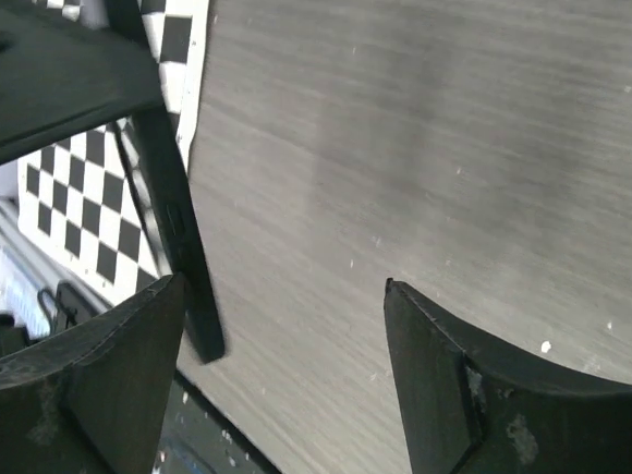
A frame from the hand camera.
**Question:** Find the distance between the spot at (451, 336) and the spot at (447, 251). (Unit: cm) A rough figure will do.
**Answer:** 17

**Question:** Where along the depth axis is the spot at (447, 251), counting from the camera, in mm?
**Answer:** 258

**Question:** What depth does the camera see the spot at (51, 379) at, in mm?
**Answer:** 70

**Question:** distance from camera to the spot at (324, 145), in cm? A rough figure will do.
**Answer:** 30

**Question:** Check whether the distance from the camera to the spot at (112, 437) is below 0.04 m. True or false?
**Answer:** false

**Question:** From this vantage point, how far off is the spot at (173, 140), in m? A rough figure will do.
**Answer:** 0.13

